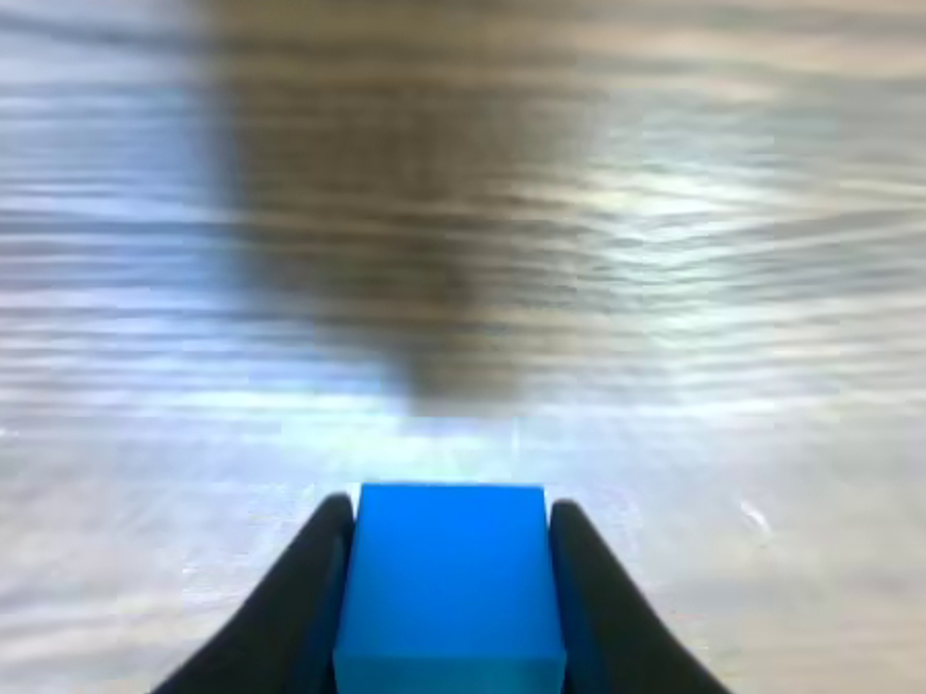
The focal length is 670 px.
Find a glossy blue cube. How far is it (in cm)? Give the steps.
Location: (452, 610)
Opposite edges: (348, 590), (553, 590)
Size in the image = 553 − 348 = 205 px
Real size ≈ 2.3 cm
Distance from the camera = focal length × real size ÷ size in the image = 670 × 2.3 ÷ 205 = 7.5 cm
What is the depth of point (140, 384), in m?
0.12
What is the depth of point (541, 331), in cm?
12.0
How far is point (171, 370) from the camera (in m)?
0.12
